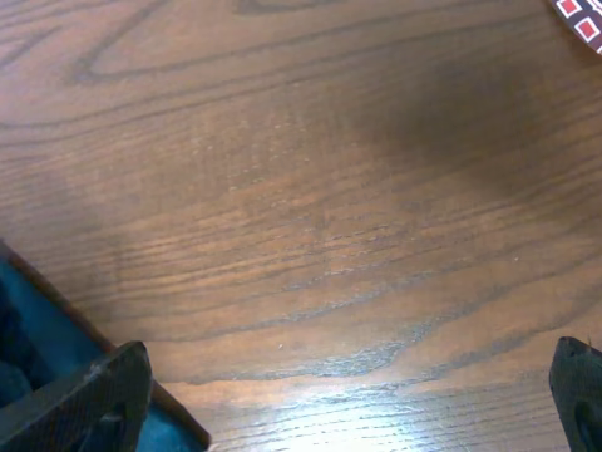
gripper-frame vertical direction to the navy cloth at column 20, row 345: down
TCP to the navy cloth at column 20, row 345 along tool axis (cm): 14
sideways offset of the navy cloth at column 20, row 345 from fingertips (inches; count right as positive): -9
